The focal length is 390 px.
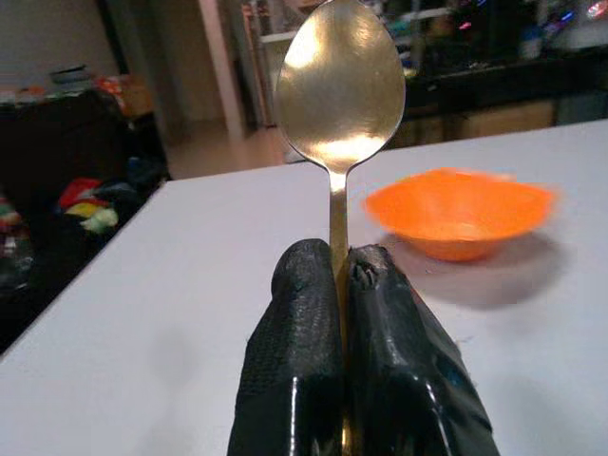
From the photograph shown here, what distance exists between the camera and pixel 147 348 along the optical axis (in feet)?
1.240

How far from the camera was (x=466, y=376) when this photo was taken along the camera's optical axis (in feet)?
0.213

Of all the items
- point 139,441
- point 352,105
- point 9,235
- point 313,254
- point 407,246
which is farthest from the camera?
point 9,235

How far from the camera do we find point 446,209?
0.473m

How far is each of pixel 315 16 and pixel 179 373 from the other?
1.038 feet

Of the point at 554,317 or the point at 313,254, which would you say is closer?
the point at 313,254

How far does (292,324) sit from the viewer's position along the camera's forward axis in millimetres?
66

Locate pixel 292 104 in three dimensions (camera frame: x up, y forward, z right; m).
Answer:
(0.040, 0.125, -0.005)

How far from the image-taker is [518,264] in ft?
1.348

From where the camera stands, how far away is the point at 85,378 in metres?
0.354

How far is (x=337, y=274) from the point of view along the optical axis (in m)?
0.093

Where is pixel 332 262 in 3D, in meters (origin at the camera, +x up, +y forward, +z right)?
(-0.008, 0.094, 0.006)

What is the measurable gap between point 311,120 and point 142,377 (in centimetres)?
31.5

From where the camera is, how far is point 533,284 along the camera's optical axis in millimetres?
383

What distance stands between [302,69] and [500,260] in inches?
14.72

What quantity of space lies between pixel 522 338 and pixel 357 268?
1.026 ft

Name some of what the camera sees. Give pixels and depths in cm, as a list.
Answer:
- shiny gold metal spoon (339, 85): 12.1 cm

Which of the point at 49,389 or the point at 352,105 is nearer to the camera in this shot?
the point at 352,105
